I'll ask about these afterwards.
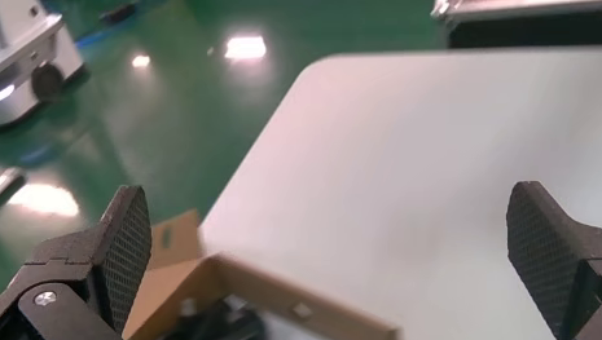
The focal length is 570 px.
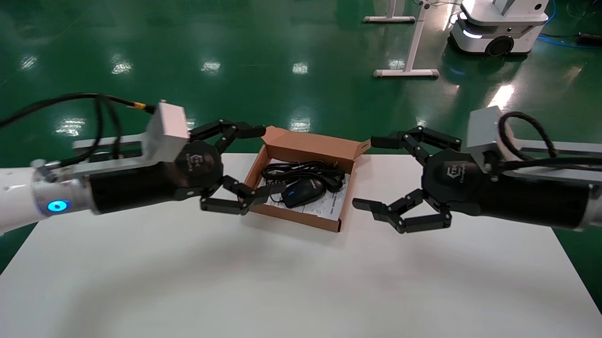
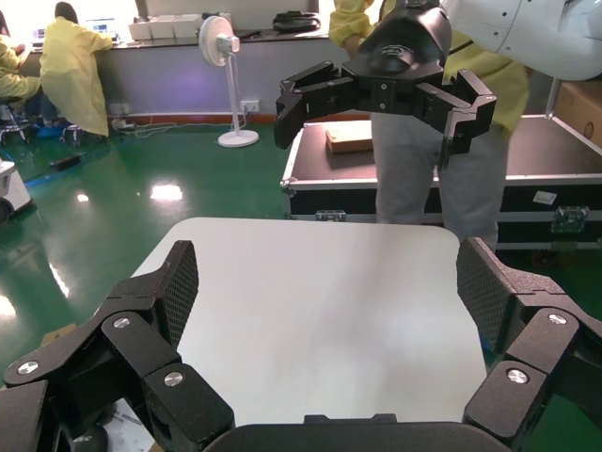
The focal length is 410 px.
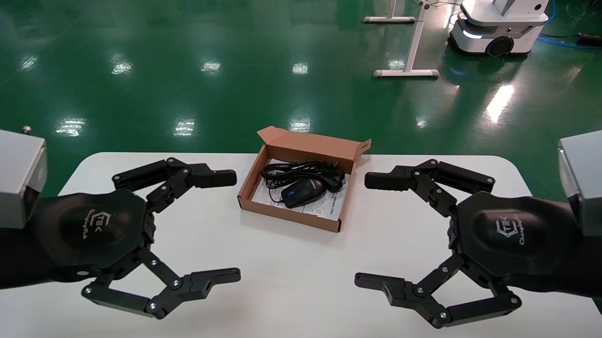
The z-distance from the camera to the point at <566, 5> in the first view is 1.3 m.
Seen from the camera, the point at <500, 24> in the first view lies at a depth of 1.4 m.
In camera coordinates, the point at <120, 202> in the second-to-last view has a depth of 2.6 m.
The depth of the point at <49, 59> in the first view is 2.6 m.
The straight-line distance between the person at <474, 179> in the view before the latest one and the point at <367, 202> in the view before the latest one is 0.6 m.
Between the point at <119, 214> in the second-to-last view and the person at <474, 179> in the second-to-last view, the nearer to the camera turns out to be the person at <474, 179> in the second-to-last view.
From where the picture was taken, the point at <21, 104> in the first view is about 2.4 m away.
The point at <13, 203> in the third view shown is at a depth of 2.5 m.
